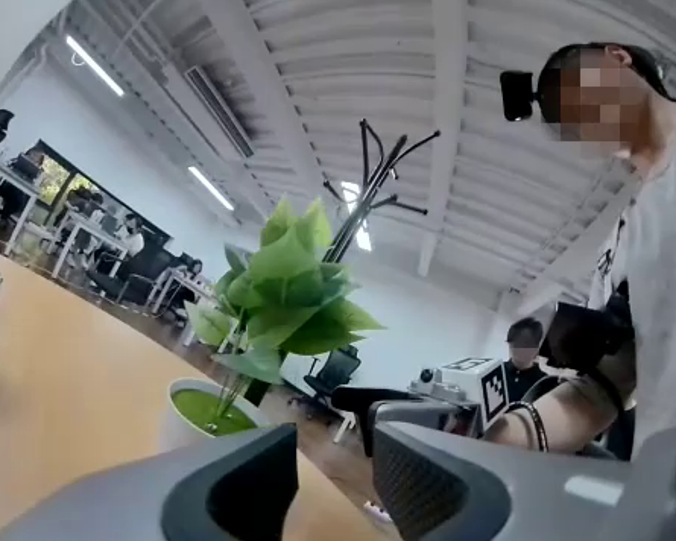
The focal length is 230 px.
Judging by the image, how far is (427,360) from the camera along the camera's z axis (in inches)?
130.89

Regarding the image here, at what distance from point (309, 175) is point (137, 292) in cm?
260.0

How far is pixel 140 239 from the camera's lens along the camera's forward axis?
8.498 ft

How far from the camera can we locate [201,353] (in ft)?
9.70

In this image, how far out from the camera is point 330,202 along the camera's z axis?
3.76m

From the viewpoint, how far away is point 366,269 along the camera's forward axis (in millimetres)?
4202

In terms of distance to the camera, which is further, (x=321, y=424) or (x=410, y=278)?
(x=410, y=278)

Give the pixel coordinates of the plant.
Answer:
[286,287]

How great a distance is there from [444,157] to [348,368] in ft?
9.64

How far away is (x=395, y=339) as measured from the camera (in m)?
3.59

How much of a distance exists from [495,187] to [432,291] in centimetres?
205.4

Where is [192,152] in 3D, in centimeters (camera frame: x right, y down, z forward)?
(-303.4, -261.0, 426.3)

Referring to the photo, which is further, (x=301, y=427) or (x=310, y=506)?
(x=301, y=427)

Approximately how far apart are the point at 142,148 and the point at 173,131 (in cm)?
71.2

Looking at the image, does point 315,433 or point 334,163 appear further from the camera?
point 334,163

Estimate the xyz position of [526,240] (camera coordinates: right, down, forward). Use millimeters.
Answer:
(2289, -439, 2410)

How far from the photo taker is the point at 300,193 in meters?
4.19

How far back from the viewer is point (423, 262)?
11.479ft
